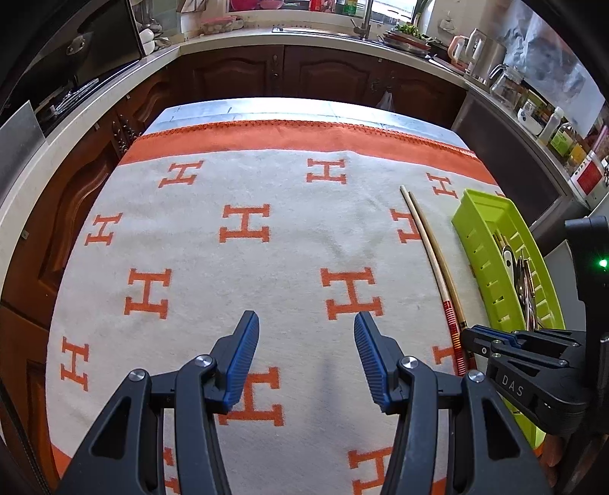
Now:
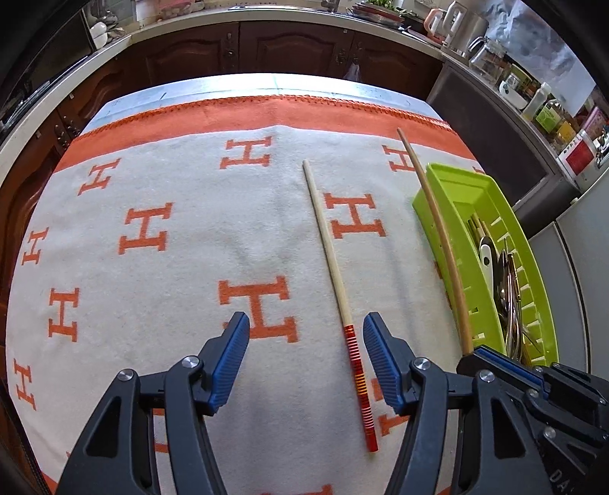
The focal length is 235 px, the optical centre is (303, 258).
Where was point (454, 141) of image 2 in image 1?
[480, 169]
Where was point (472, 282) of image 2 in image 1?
[498, 278]
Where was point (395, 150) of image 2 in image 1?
[436, 177]
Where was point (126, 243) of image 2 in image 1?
[227, 233]
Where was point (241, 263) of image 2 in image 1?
[337, 256]
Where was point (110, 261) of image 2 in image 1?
[210, 247]
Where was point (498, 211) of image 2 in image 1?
[516, 228]
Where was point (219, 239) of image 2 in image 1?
[316, 237]
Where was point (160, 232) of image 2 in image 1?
[263, 227]
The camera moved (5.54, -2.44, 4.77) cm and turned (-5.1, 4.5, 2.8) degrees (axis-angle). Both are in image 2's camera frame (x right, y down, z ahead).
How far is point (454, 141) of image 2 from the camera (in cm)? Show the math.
In image 1: (480, 169)
Lens distortion: too large to triangulate
Estimated depth ≈ 30.3 cm
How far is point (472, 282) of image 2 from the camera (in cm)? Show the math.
In image 1: (498, 278)
Lens distortion: too large to triangulate
Estimated depth ≈ 14.1 cm
